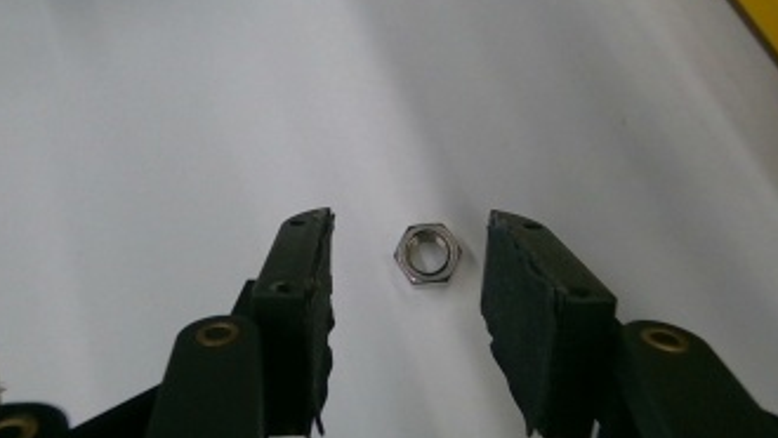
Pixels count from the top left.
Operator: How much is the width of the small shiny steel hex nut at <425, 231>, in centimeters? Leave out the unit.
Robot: 2.1
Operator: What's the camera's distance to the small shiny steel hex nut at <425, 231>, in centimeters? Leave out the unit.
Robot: 18.3
